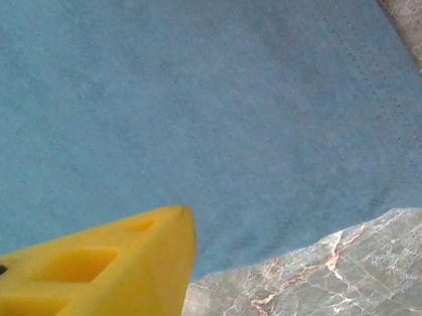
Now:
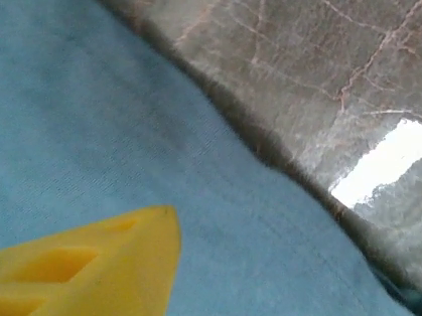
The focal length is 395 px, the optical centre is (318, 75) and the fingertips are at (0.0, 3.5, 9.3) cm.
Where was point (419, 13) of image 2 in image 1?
out of view
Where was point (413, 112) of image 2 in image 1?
out of view
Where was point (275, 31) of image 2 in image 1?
[393, 3]
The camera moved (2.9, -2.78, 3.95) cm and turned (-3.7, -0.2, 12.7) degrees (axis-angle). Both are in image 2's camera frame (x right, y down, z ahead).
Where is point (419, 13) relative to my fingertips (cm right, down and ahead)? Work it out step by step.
In image 1: out of view, so can't triangulate
Depth by eye ≈ 8.6 cm
Right of the camera = (x - centre x) × depth / focal length = (419 - 318) × 8.6 / 395 = 2.2 cm
Down from the camera = (y - centre y) × depth / focal length = (13 - 75) × 8.6 / 395 = -1.3 cm
Offset = (right, down, depth) - fingertips = (2.2, -1.3, 8.6) - (0.0, 3.5, 9.3) = (2.2, -4.8, -0.7) cm
Would closing now pinch that exact spot? no
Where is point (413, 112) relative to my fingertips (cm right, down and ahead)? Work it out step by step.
In image 1: out of view, so can't triangulate
Depth by eye ≈ 9.6 cm
Right of the camera = (x - centre x) × depth / focal length = (413 - 318) × 9.6 / 395 = 2.3 cm
Down from the camera = (y - centre y) × depth / focal length = (112 - 75) × 9.6 / 395 = 0.9 cm
Offset = (right, down, depth) - fingertips = (2.3, 0.9, 9.6) - (0.0, 3.5, 9.3) = (2.3, -2.6, 0.3) cm
Would closing now pinch that exact spot? no
